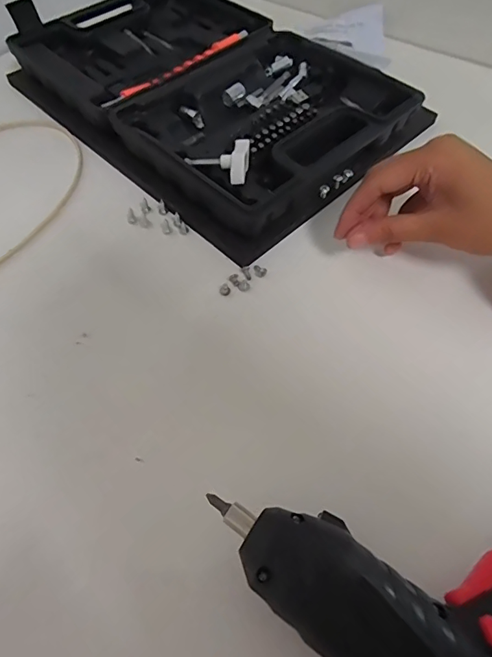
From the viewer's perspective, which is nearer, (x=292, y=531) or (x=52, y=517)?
(x=292, y=531)

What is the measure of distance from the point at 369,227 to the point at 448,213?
0.148ft

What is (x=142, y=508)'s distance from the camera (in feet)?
0.76

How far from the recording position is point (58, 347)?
11.03 inches

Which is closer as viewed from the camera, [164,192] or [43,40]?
[164,192]

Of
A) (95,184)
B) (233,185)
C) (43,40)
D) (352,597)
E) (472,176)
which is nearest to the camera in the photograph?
(352,597)

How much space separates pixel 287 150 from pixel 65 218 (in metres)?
0.17

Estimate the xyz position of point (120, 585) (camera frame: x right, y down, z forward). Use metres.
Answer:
(-0.060, 0.122, 0.213)

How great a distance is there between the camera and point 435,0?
445 mm

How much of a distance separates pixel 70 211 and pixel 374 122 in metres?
0.25

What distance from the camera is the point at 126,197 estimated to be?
34.6cm

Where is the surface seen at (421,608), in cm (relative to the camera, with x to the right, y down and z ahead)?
(7.0, 11.2, 18.5)

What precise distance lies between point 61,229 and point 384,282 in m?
0.24

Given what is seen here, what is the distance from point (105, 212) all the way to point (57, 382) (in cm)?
14.0

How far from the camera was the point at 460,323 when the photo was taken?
0.29 meters

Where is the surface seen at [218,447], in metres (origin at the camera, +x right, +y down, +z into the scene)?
(-0.015, 0.064, 0.239)

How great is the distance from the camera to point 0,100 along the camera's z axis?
420 millimetres

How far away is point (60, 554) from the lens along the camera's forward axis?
0.719 feet

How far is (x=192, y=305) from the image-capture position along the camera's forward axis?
0.976 ft

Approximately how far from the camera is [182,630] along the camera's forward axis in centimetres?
20.8

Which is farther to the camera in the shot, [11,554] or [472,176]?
[472,176]

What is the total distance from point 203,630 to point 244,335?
153mm

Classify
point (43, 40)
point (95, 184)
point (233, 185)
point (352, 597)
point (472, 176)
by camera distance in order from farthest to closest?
point (43, 40), point (95, 184), point (233, 185), point (472, 176), point (352, 597)
